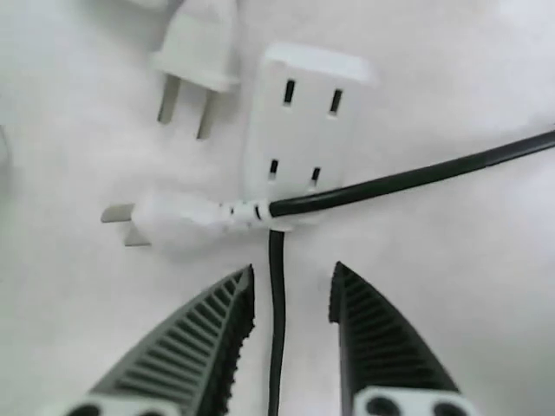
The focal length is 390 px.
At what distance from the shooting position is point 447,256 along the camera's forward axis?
0.14 meters

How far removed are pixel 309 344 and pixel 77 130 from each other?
0.12 m

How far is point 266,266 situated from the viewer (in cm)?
14.5

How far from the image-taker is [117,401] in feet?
0.25

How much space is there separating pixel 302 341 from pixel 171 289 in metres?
0.06

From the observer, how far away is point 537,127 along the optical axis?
0.12 meters

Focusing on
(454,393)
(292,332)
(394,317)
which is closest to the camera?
(454,393)

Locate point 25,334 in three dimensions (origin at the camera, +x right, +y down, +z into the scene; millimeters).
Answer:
(-99, 54, 161)

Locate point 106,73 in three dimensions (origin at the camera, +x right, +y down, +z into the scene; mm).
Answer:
(-45, -36, 109)

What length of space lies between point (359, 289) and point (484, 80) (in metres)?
0.07

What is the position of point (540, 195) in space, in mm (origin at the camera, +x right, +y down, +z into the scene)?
(90, -3, 131)

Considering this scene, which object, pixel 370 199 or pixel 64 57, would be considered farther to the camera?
pixel 370 199

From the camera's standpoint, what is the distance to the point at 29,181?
0.12 metres

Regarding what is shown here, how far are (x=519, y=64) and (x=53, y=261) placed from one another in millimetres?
162

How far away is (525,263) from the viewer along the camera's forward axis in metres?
0.14

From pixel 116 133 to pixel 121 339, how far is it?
9.0 cm

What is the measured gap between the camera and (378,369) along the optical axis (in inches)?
3.37

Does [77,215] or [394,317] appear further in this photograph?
[77,215]

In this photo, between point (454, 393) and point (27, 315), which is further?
point (27, 315)

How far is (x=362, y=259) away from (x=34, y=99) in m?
0.12

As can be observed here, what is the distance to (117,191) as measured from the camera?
0.13 meters

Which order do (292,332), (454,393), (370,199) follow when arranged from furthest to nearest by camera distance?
1. (292,332)
2. (370,199)
3. (454,393)

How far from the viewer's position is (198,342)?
0.09 metres
